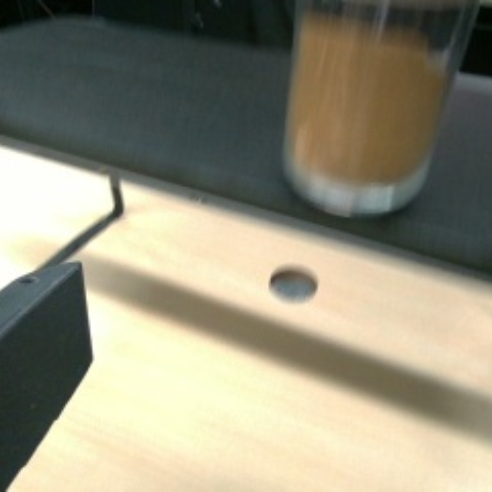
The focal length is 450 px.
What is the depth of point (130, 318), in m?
0.378
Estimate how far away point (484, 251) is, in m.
0.173
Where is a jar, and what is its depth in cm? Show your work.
Location: (361, 113)
Endpoints: (290, 95), (441, 112)
Size in pixels = √((441 - 290)² + (112 - 95)²) = 152 px
Actual size ≈ 6.1 cm
Depth = focal length × actual size / size in pixels = 450 × 6.1 / 152 = 18.1 cm
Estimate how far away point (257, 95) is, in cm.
27.8
